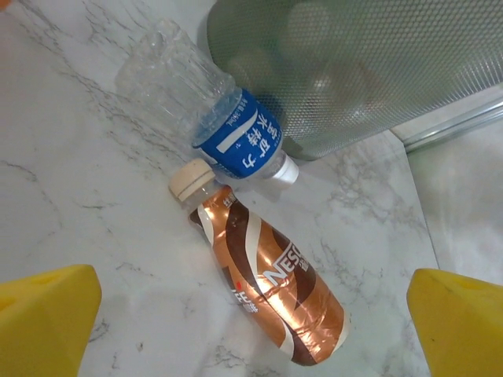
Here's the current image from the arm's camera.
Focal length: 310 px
**Question:** Can I get the width of the brown nescafe bottle in centimetres?
**Answer:** 5.1cm.

**Question:** Need the brown nescafe bottle's length. [centimetres]
**Answer:** 16.1cm.

